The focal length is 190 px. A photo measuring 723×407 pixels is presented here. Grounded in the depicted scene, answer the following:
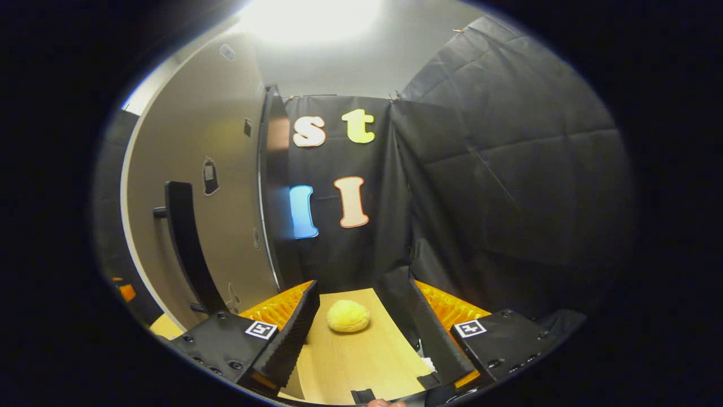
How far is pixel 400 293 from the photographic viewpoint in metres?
0.981

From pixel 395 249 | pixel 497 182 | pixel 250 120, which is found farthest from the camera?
pixel 395 249

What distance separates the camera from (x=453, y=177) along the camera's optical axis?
0.628 m

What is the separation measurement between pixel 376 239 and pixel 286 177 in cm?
68.1

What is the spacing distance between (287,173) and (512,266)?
0.864 m

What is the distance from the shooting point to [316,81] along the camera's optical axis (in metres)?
0.972

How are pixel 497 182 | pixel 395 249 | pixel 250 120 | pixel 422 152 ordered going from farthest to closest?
pixel 395 249 > pixel 422 152 > pixel 497 182 > pixel 250 120

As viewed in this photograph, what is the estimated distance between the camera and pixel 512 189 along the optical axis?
1.261 feet

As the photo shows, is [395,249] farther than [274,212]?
Yes

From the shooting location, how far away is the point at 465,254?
633 mm

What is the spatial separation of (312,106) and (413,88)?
621 mm

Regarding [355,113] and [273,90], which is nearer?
[273,90]

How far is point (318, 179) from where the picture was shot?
0.946m

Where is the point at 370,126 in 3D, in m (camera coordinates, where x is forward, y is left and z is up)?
(1.062, -0.051, 0.597)

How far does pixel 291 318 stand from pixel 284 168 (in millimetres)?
597

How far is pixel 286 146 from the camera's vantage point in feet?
1.975

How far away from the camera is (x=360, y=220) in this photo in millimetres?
1024

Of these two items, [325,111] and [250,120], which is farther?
[325,111]

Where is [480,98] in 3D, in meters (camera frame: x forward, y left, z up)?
(0.399, -0.394, 0.412)

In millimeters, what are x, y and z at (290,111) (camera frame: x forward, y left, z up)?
(888, 437, 663)

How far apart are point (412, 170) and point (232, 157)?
0.867 metres

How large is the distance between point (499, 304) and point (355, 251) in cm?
81.9

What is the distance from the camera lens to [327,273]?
3.163 ft
